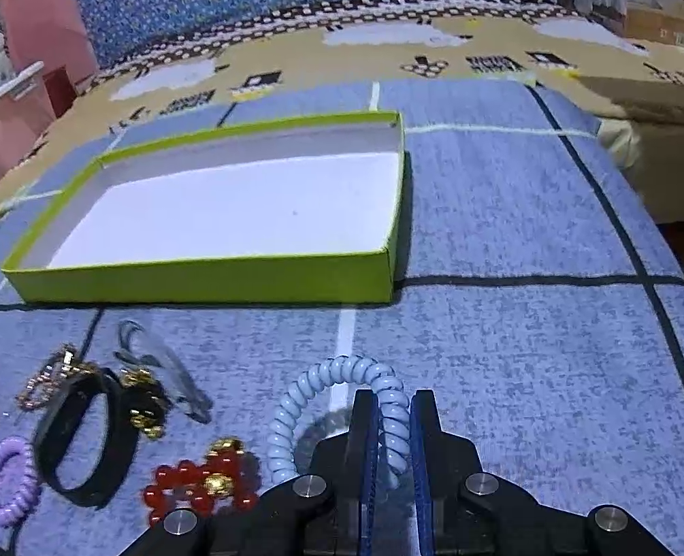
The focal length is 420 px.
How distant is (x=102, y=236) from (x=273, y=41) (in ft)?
2.85

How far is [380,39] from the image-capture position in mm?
828

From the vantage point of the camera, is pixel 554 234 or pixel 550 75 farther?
pixel 550 75

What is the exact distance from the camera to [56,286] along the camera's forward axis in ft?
0.73

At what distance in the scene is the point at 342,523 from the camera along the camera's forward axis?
6.6 centimetres

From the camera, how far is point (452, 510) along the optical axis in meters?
0.07

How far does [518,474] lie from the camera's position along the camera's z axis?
0.420 feet

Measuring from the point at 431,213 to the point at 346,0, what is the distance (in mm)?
1272

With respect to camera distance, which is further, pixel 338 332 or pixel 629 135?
pixel 629 135

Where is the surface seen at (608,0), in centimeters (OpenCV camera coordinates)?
(71.8, -81.2, 81.4)

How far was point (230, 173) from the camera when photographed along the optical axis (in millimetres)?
311

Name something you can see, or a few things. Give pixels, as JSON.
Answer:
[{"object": "pale blue spiral hair tie", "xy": [321, 381]}]

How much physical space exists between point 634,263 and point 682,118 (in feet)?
1.61

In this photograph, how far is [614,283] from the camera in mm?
180

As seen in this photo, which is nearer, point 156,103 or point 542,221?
point 542,221

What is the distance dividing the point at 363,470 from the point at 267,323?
12.7 centimetres

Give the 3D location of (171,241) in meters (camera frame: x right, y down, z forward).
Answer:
(-0.113, -0.025, 0.261)

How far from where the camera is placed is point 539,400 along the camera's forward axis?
0.15 metres
